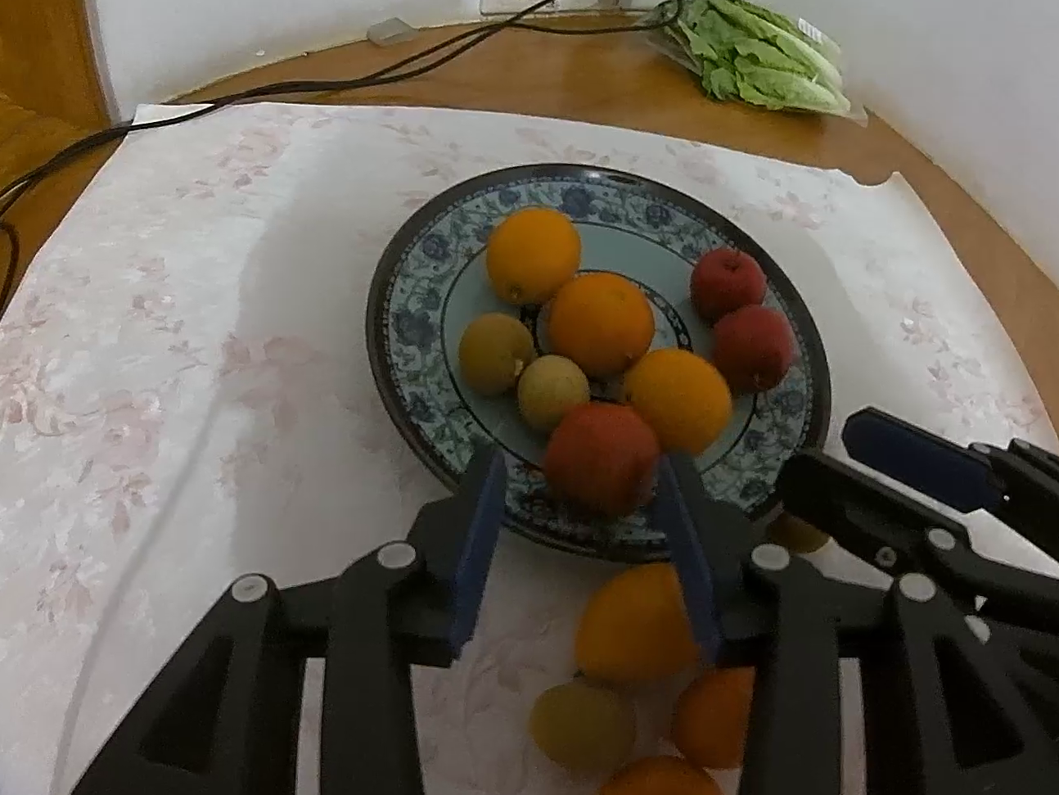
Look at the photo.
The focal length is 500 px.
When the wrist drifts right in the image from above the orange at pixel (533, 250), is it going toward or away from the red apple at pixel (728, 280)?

Toward

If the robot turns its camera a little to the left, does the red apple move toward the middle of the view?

No

